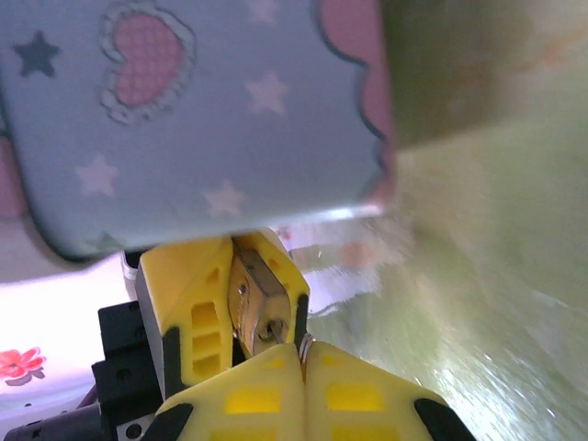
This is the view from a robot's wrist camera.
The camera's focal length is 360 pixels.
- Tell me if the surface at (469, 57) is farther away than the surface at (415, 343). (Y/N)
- N
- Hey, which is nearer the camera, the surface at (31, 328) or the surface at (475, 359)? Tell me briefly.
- The nearer one is the surface at (475, 359).
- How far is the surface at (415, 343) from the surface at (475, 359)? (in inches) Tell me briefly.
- Estimated: 1.3 in.
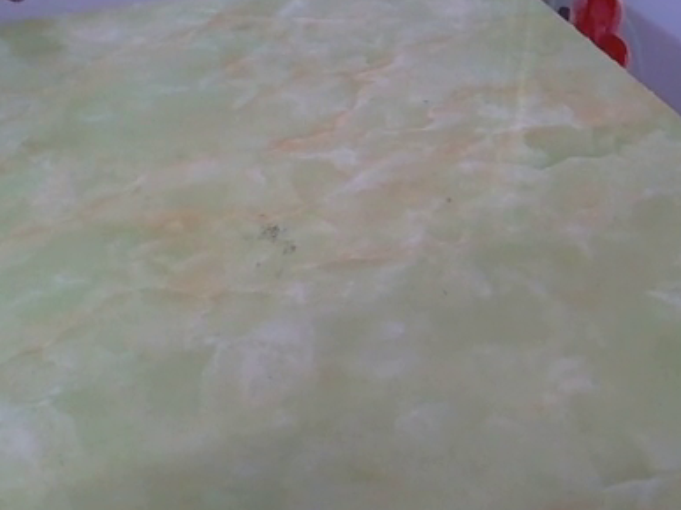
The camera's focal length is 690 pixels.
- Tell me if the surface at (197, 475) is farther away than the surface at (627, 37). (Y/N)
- N
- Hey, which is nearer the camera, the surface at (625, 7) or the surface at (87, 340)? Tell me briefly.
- The nearer one is the surface at (87, 340).
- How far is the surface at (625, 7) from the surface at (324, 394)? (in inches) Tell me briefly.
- Estimated: 13.3 in.
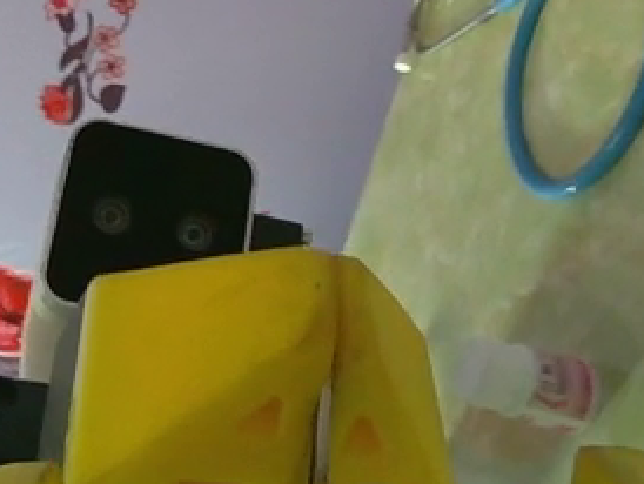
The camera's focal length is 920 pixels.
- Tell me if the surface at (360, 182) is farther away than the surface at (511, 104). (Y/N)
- Y
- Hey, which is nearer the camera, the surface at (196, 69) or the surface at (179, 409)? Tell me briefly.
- The nearer one is the surface at (179, 409).
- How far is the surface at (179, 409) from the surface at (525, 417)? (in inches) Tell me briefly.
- Estimated: 11.2 in.
